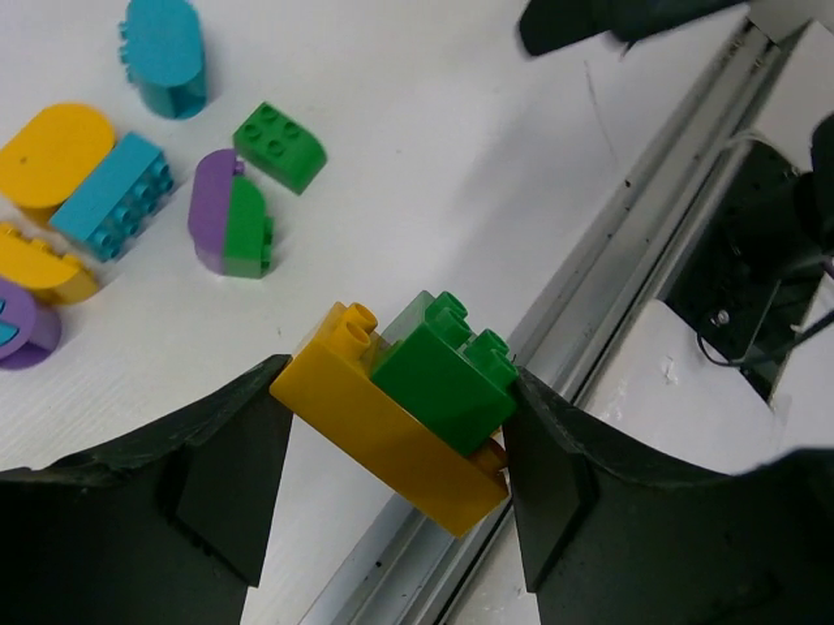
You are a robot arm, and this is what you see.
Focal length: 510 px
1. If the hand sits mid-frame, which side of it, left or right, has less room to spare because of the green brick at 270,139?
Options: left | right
left
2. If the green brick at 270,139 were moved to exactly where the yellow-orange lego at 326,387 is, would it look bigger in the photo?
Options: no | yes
yes
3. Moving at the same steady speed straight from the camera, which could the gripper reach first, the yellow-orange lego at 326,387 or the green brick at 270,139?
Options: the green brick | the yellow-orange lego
the yellow-orange lego
